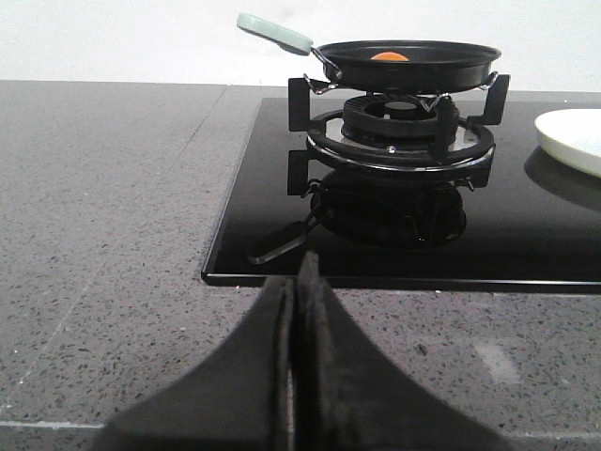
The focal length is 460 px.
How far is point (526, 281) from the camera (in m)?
0.251
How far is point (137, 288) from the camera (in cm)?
24.4
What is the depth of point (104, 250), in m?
0.278
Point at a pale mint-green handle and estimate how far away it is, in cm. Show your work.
Position in the image: (274, 32)
Endpoints: (238, 18), (311, 50)
Span in the image = sqrt((311 - 238)^2 + (50 - 18)^2) = 80 px
True span ≈ 6.3 cm
Distance = focal length * true span / span in the image = 460 * 6.3 / 80 = 36.2 cm
